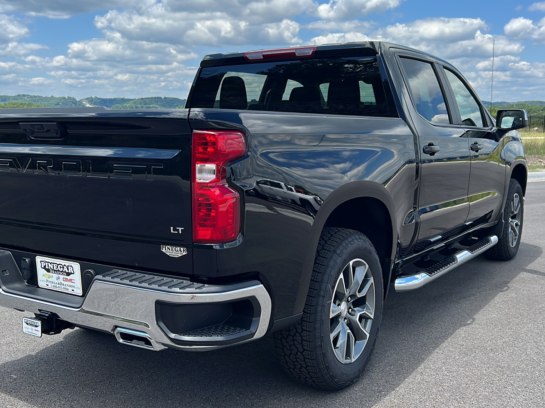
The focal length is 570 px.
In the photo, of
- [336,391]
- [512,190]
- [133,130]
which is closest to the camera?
[133,130]

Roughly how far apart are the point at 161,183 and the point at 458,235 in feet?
10.7

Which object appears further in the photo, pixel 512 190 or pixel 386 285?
pixel 512 190

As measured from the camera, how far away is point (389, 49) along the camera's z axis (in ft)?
13.7

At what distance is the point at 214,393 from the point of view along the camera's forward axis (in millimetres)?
3132

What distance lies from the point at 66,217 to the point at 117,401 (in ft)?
3.37

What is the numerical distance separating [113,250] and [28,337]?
1720 mm

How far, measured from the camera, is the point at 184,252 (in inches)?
97.6

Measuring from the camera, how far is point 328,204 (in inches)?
116

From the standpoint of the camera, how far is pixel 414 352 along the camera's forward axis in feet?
12.4

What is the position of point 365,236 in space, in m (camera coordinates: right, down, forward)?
(0.55, 0.19, 3.40)

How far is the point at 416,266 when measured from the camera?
4660 millimetres

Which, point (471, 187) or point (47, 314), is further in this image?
point (471, 187)

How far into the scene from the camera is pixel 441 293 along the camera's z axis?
5.16 meters

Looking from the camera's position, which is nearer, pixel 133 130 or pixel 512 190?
pixel 133 130

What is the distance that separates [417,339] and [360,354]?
0.84m

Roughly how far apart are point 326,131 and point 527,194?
10.8 meters

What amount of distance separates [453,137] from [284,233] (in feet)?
7.69

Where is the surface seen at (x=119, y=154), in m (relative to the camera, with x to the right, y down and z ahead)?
(-0.69, -0.22, 2.57)

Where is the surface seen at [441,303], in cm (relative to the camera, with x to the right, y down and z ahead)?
(142, 84, 486)

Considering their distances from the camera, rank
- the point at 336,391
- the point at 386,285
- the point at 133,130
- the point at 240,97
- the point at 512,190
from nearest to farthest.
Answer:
the point at 133,130 → the point at 336,391 → the point at 386,285 → the point at 240,97 → the point at 512,190

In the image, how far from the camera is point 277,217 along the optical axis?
8.69 ft

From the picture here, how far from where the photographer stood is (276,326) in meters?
2.72
